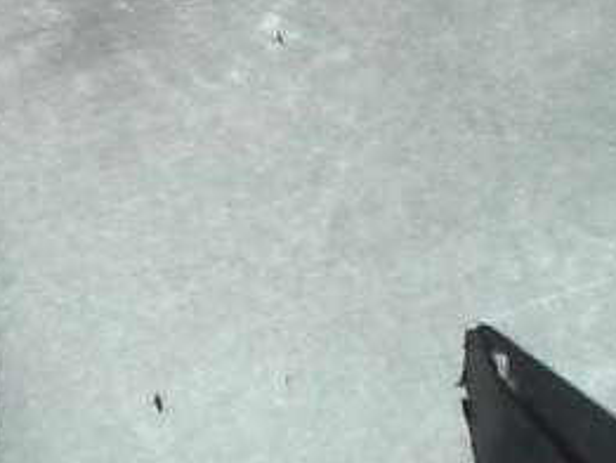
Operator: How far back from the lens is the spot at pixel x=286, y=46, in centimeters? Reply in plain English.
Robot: The estimated depth of the spot at pixel x=286, y=46 from the camera is 35.3 cm.
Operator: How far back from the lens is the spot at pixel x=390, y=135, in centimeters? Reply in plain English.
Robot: The estimated depth of the spot at pixel x=390, y=135 from the camera is 36.7 cm.
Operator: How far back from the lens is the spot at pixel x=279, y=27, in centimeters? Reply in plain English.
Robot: The estimated depth of the spot at pixel x=279, y=27 from the camera is 35.2 cm.
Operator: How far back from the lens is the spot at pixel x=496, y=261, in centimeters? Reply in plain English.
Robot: The estimated depth of the spot at pixel x=496, y=261 from the camera is 38.3 cm.
